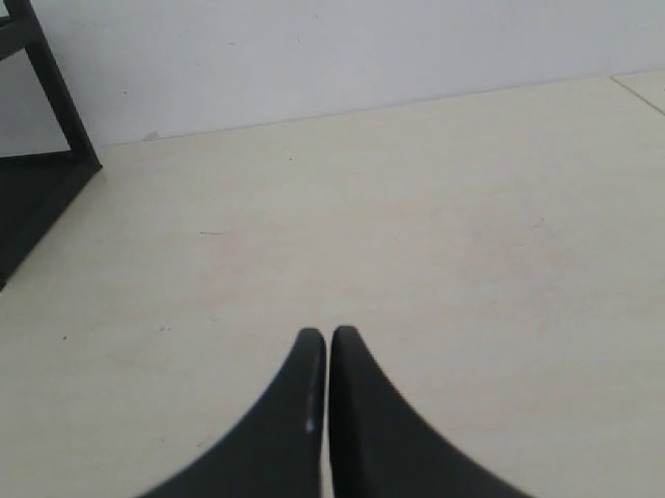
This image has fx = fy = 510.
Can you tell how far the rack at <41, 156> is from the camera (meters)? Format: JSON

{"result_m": 0.631}

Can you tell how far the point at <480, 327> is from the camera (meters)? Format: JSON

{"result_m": 0.349}

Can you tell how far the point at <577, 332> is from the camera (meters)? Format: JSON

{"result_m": 0.335}

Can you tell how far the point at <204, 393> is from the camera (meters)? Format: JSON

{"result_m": 0.335}

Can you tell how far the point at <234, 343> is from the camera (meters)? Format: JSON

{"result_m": 0.367}

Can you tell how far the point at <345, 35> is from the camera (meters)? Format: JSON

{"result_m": 0.613}

